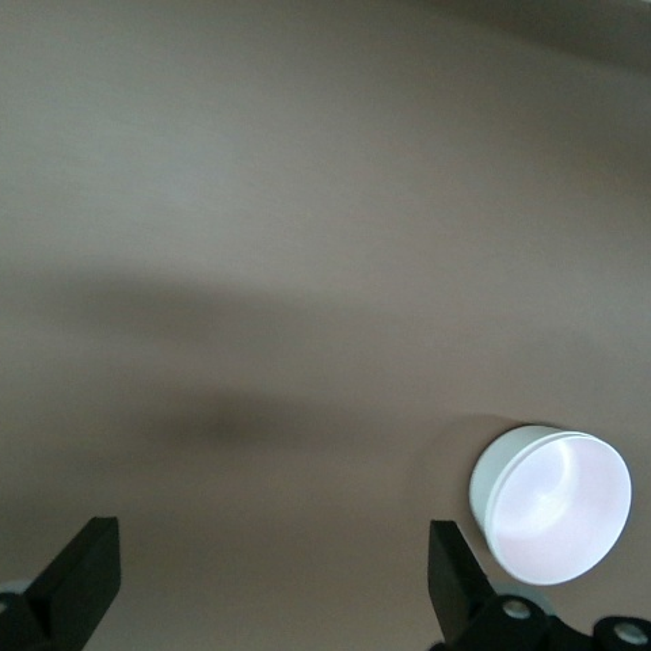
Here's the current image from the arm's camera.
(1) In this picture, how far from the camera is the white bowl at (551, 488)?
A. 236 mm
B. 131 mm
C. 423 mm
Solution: C. 423 mm
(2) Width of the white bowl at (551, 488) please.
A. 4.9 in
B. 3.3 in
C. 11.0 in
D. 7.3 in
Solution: A. 4.9 in
